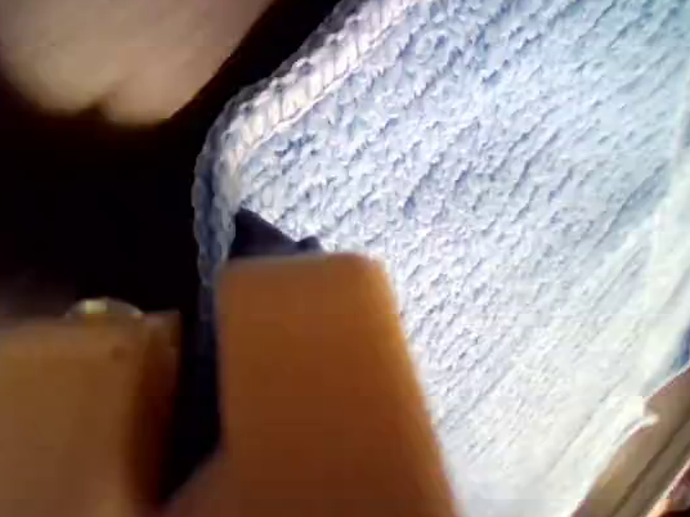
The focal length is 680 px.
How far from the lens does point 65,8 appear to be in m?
0.121

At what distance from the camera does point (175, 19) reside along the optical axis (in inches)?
5.26

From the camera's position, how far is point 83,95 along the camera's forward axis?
0.131 meters

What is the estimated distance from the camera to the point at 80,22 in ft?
0.406

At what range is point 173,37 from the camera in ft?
0.442

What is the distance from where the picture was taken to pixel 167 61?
5.38 inches

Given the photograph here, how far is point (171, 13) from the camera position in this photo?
133 millimetres
